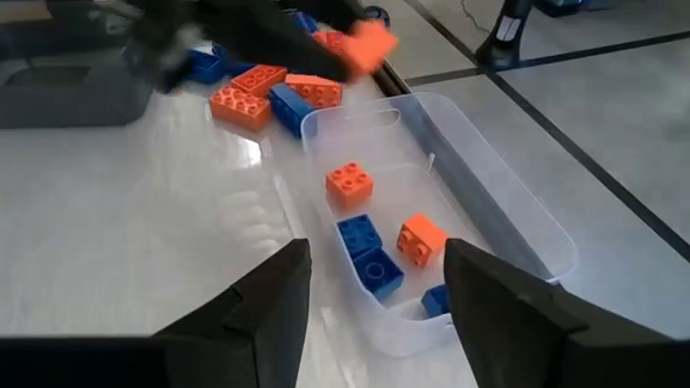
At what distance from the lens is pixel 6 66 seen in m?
0.46

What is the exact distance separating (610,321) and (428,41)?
2590 mm

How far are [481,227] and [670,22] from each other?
3461mm

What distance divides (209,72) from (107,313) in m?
0.30

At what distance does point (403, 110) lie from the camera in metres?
0.37

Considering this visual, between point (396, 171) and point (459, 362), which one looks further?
point (396, 171)

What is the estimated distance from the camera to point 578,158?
1765mm

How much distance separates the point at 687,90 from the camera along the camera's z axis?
2.22m

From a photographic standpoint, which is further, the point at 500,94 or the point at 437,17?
the point at 437,17

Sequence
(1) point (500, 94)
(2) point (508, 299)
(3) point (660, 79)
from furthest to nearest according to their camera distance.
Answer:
(3) point (660, 79) > (1) point (500, 94) > (2) point (508, 299)

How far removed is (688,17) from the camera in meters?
2.84

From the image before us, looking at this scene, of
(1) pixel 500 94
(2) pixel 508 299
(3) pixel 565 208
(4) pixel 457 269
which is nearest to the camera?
(2) pixel 508 299

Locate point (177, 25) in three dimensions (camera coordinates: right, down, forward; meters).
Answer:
(-0.090, -0.090, 0.205)

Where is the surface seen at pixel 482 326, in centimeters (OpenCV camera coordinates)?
(2.9, 2.8, 8.4)

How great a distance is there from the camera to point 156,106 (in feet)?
1.48

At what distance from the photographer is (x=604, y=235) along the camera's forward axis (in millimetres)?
1481

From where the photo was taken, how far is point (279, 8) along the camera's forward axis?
222 millimetres

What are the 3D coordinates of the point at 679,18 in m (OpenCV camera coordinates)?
(2.378, -1.249, 2.820)

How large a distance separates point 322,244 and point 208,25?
0.631ft

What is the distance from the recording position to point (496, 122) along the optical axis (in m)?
1.91

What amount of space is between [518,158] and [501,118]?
0.932ft

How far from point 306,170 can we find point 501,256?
0.650ft

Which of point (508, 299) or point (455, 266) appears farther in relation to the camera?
point (455, 266)
